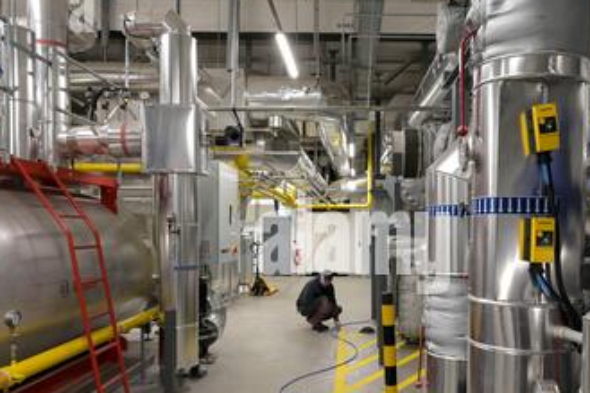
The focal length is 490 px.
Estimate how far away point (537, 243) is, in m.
1.738
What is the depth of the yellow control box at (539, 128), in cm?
172.2
